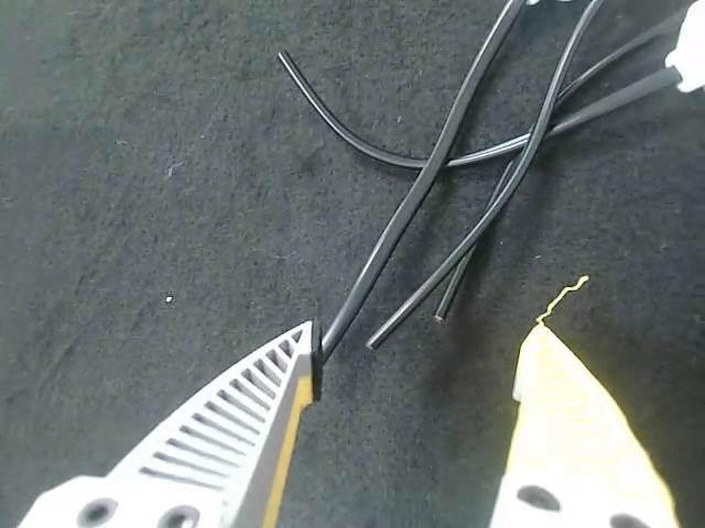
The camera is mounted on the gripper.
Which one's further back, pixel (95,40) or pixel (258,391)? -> Pixel (95,40)
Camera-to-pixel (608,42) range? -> 155 mm
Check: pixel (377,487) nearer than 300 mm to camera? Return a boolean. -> True
